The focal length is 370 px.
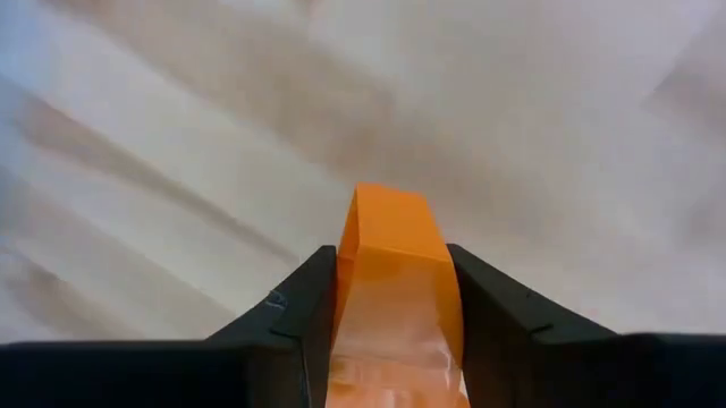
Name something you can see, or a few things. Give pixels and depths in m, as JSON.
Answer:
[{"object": "orange block", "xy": [391, 277], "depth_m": 0.082}]

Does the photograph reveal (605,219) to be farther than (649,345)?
Yes

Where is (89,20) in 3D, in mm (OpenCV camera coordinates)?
(-110, -73, 148)

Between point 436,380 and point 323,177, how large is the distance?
0.279 ft

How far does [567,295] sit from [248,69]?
14.8 centimetres

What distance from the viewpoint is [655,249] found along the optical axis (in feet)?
0.419

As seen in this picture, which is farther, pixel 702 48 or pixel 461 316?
pixel 702 48

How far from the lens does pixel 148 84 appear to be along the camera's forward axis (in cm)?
15.1

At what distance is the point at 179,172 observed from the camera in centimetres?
15.8

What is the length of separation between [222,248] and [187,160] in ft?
0.135

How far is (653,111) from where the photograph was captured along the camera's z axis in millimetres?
117

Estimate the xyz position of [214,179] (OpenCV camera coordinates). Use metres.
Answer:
(-0.062, -0.009, 0.156)

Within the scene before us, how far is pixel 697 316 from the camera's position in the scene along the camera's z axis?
0.131m

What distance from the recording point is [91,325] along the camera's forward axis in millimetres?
193

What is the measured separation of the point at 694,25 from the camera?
0.109 metres

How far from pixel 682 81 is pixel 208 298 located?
199mm

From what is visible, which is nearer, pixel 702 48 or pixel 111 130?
pixel 702 48

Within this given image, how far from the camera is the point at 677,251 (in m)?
0.126
